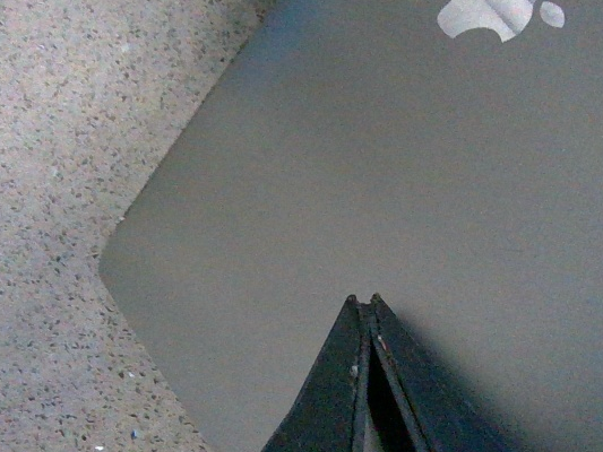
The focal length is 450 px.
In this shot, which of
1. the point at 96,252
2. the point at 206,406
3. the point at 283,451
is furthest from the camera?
the point at 96,252

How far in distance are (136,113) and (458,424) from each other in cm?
19.3

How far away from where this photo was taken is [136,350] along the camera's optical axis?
0.631ft

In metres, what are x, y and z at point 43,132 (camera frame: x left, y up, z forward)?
(0.123, 0.045, 0.217)

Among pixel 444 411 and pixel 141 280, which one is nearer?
pixel 444 411

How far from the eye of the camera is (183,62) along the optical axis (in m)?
0.21

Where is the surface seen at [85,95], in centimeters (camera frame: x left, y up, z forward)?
(10.3, 6.2, 21.6)

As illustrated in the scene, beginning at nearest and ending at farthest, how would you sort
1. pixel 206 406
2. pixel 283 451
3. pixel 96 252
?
1. pixel 283 451
2. pixel 206 406
3. pixel 96 252

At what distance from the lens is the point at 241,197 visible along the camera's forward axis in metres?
0.19

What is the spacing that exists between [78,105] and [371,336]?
0.19 meters

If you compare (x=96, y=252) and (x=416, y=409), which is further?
(x=96, y=252)

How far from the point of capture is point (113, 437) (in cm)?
18.9

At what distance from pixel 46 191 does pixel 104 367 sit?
0.09m

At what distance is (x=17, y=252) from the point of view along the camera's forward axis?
0.21m

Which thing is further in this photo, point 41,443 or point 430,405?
point 41,443

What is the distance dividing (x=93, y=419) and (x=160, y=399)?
0.102ft

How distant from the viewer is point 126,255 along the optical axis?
198 millimetres

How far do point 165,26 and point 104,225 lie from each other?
9.8 cm

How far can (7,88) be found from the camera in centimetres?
22.4

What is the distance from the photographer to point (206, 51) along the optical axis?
208 mm

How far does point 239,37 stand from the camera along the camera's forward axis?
8.15 inches

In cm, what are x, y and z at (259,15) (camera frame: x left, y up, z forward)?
(1.9, 9.8, 20.7)

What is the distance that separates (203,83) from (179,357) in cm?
12.1
